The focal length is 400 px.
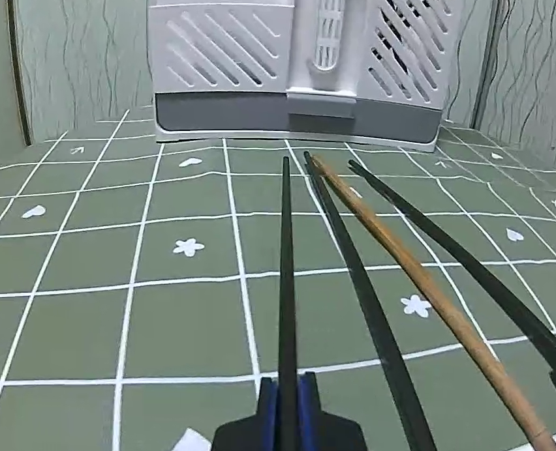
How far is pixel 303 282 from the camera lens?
171 mm

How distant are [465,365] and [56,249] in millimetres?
197

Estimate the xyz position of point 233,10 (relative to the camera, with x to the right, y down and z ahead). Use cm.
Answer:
(-3.2, -16.0, 26.3)

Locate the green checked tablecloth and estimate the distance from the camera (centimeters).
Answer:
(56,267), 17.2 centimeters

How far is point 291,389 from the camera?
0.402 ft

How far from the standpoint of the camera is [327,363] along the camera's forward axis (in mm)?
136

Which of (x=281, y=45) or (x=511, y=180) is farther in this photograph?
(x=511, y=180)

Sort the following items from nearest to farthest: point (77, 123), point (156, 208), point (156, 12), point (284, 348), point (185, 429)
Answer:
point (185, 429), point (284, 348), point (156, 208), point (156, 12), point (77, 123)

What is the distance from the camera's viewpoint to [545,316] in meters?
0.163

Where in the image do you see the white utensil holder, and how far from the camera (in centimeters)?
[297,52], 29.0 centimeters

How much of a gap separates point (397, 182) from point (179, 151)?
15.9 cm

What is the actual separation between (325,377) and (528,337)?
3.91 inches

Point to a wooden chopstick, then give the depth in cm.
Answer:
(450, 310), 15.8 cm

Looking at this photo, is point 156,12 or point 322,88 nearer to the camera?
point 156,12

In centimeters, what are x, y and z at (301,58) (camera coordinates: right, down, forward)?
(1.7, -13.0, 29.3)

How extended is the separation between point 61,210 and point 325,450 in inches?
8.15

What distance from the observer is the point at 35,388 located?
115 mm

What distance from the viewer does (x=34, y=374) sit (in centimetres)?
12.0

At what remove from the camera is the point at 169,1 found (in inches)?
10.75

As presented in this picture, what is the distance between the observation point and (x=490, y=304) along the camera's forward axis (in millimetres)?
167
